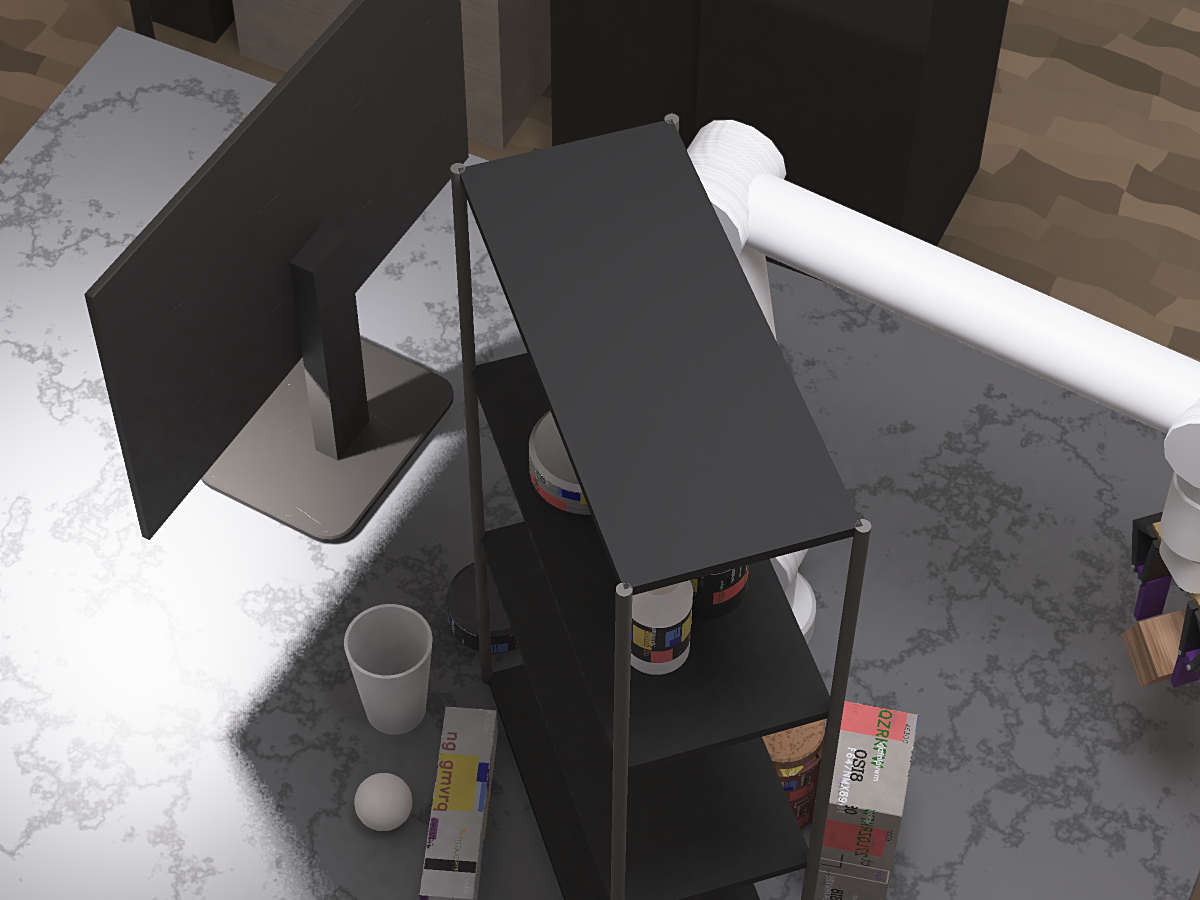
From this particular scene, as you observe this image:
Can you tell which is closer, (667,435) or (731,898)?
(667,435)

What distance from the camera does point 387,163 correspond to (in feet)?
7.654

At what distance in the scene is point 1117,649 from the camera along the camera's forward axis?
7.650 ft

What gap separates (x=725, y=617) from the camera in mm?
1819

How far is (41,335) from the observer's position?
100.26 inches

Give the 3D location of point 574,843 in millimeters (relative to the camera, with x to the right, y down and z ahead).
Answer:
(-22, 335, 2201)

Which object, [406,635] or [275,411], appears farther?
[275,411]

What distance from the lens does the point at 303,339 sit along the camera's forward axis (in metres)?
2.316

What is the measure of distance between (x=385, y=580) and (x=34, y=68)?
198.7cm

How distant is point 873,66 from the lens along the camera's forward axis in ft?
10.973

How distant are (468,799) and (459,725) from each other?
0.073 meters

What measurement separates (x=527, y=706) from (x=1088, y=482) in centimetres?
58.4

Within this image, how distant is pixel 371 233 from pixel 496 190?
2.012 feet

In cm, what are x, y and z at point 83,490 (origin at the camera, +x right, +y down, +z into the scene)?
(-48.6, 3.8, 243.3)

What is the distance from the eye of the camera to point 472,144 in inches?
157.20

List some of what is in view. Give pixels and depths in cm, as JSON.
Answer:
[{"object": "box", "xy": [460, 805], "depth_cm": 218.8}, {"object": "cup", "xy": [390, 653], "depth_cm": 226.9}]

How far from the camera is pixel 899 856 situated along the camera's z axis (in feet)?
7.234

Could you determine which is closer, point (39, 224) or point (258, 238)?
point (258, 238)
